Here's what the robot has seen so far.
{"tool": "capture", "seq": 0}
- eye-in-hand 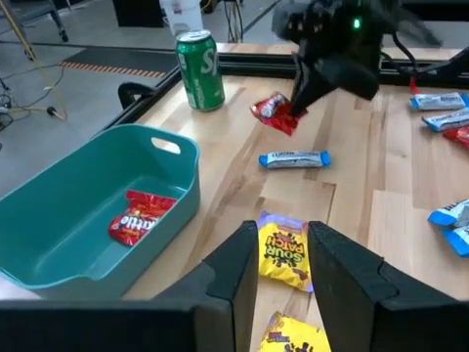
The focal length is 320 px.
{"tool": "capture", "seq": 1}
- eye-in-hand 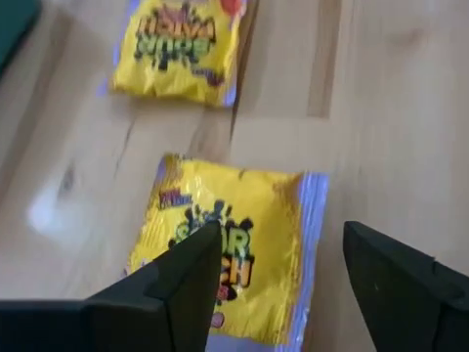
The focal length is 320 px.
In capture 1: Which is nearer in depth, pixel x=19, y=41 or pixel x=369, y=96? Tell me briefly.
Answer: Should be pixel x=369, y=96.
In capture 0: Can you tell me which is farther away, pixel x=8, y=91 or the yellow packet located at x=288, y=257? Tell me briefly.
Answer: My answer is pixel x=8, y=91.
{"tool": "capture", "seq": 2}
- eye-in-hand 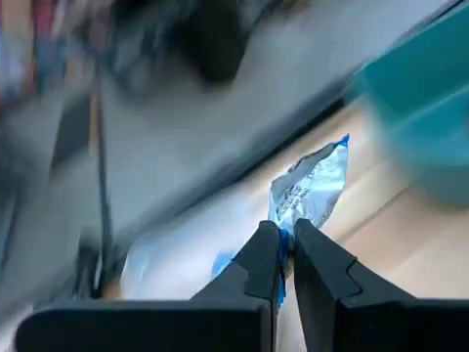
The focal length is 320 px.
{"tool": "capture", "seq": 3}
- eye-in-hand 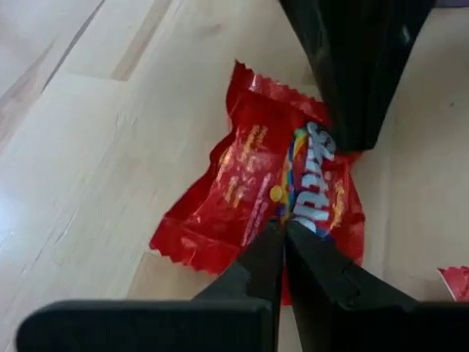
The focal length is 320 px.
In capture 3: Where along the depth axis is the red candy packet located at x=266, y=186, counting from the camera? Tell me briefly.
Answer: 114 millimetres, roughly.
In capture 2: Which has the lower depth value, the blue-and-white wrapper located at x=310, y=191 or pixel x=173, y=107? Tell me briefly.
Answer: The blue-and-white wrapper located at x=310, y=191, it seems.
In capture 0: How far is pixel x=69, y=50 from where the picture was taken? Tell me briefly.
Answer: 3754 millimetres from the camera.
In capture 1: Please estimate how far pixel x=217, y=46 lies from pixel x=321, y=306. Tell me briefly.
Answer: It comes to 125 millimetres.
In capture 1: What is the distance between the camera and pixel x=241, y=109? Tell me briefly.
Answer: Roughly 153 millimetres from the viewpoint.
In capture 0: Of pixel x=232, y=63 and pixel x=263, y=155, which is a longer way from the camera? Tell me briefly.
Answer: I think pixel x=232, y=63.
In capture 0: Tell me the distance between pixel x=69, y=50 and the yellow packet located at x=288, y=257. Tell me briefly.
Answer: That's roughly 4243 millimetres.
